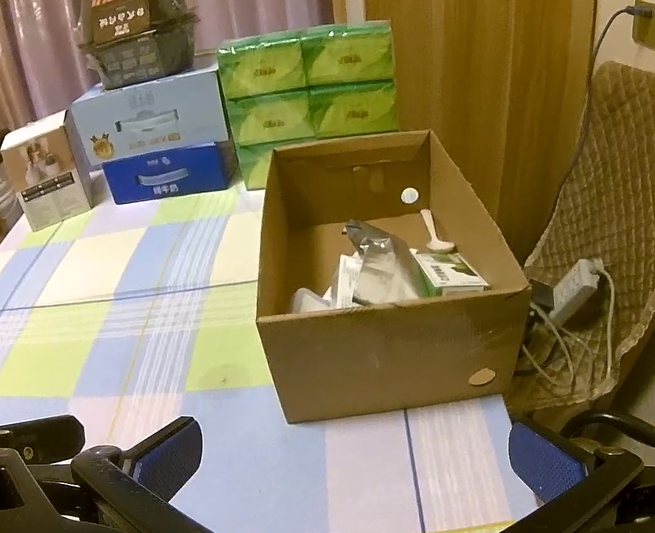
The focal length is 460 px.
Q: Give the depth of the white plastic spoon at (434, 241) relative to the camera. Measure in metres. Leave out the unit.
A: 0.581
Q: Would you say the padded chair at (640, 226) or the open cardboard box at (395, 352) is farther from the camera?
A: padded chair
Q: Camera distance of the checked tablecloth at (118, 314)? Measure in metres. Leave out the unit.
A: 0.567
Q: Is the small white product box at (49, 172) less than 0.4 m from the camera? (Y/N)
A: N
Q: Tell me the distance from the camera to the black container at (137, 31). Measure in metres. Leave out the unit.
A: 0.611
